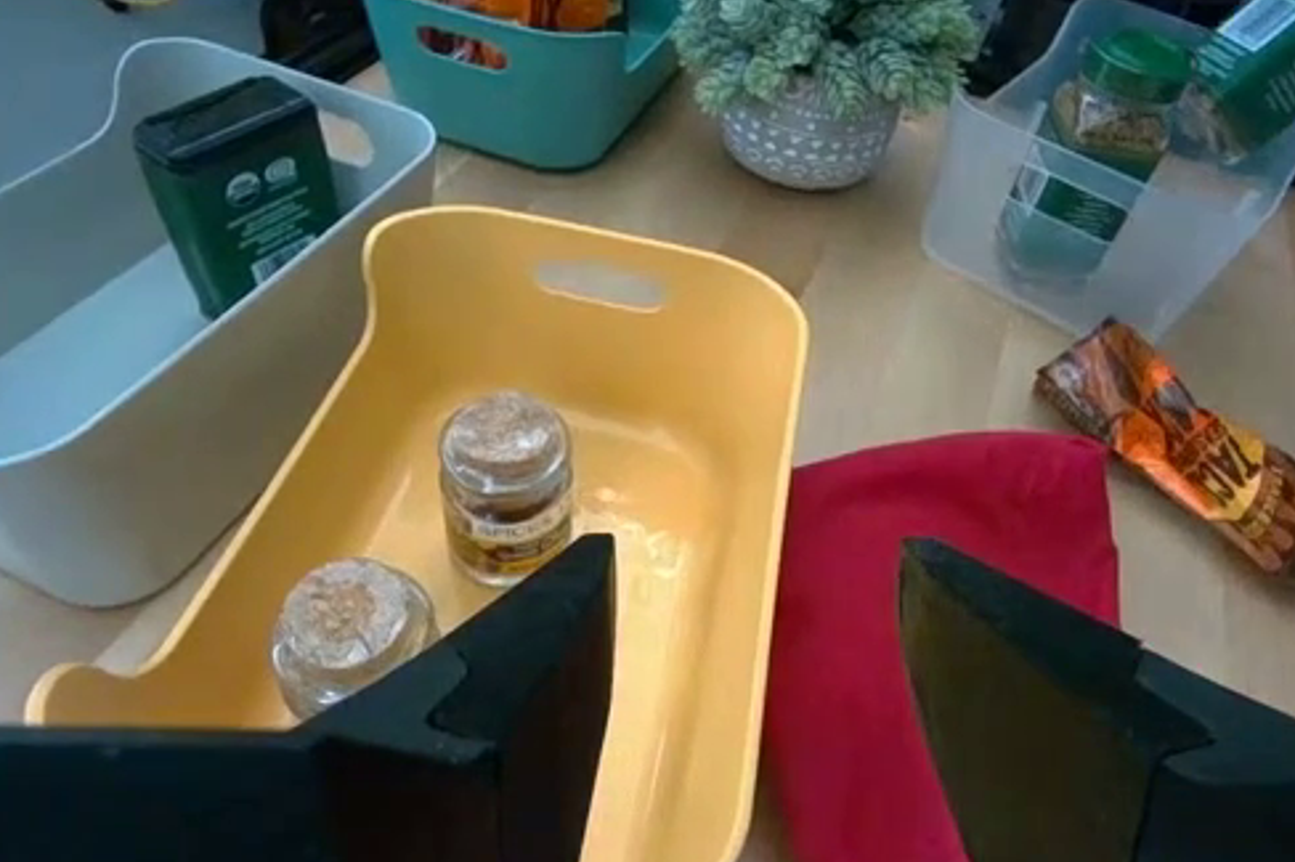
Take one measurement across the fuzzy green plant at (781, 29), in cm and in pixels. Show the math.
Actual size: about 14.0 cm
Endpoints: (675, 29), (977, 29)
Size in pixels = 977 - 675 = 302 px
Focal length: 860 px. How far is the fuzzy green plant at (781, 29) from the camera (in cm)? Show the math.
Depth = focal length * actual size / size in pixels = 860 * 14.0 / 302 = 39.9 cm
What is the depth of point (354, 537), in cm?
27.8
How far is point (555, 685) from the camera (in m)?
0.076
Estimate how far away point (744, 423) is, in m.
0.295
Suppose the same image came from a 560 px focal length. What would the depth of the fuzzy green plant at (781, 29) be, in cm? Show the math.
Depth = focal length * actual size / size in pixels = 560 * 14.0 / 302 = 26.0 cm
